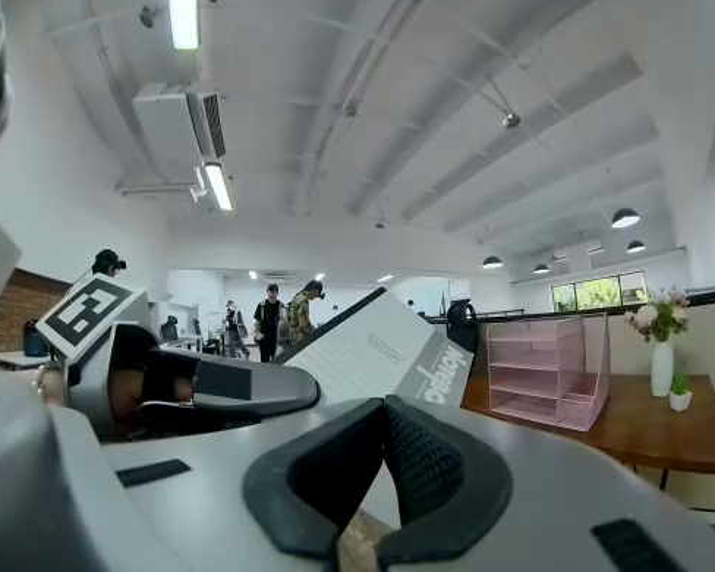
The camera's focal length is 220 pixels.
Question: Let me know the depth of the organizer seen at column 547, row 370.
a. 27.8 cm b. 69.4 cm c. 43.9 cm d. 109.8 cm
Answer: c

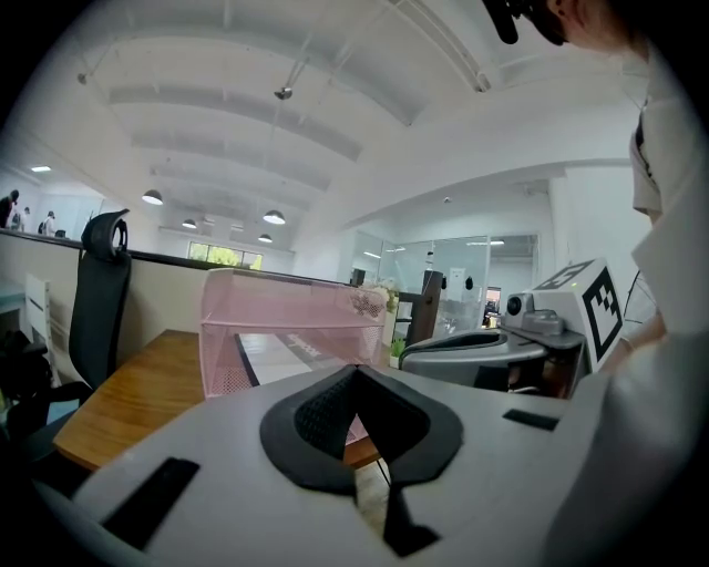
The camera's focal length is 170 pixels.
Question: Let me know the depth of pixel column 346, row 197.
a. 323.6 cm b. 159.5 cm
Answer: a

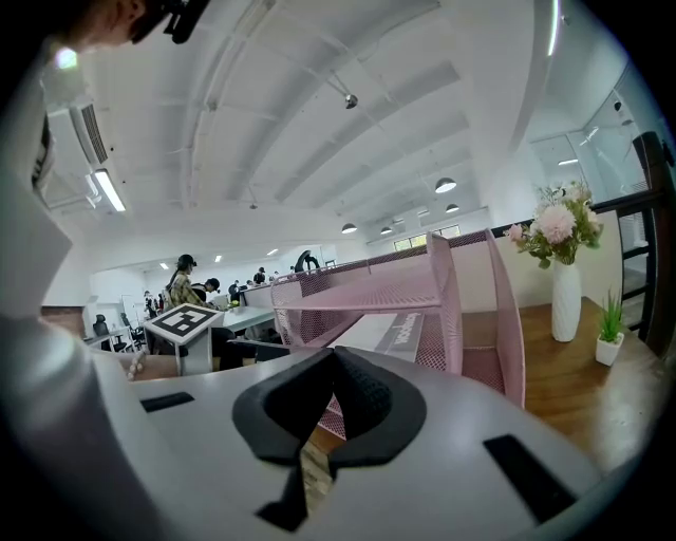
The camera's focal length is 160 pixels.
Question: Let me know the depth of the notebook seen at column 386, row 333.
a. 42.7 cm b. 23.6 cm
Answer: b

